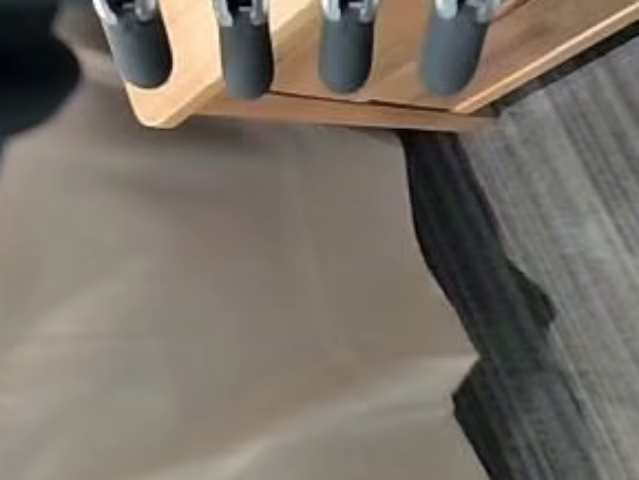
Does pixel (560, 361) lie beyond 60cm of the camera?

yes

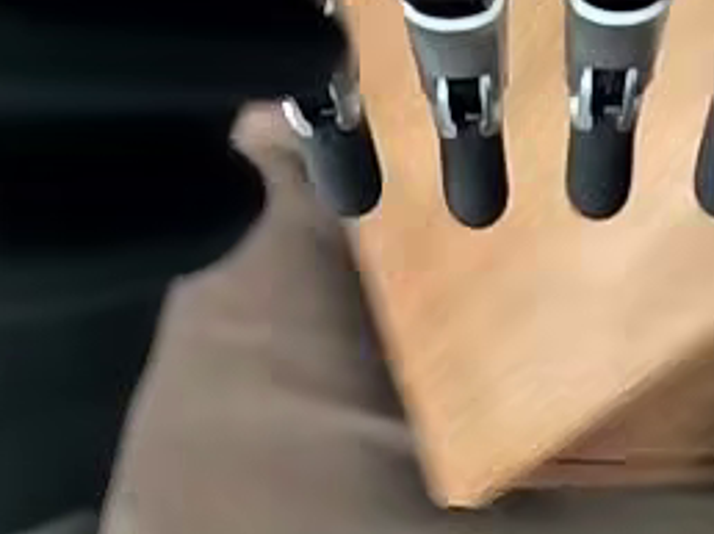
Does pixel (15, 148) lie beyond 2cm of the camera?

yes

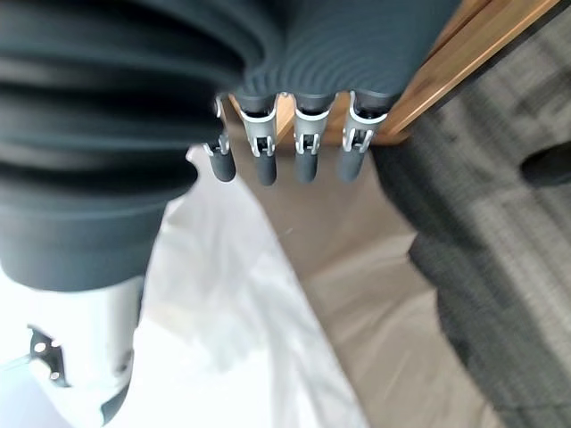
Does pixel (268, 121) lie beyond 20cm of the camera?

no

